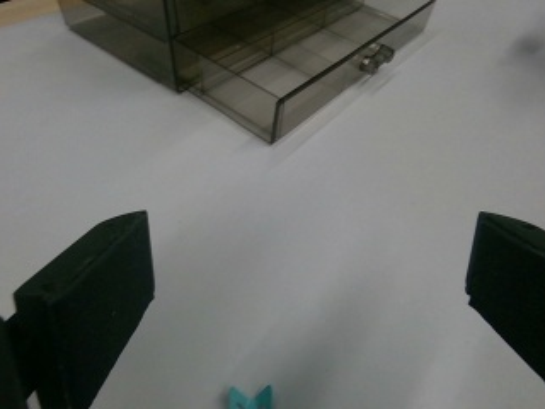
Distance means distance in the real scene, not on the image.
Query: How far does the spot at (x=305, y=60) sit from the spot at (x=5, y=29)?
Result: 0.234 metres
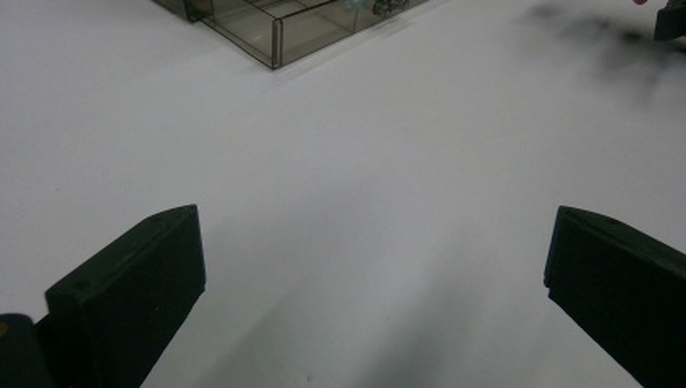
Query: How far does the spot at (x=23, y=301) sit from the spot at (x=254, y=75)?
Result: 0.155 metres
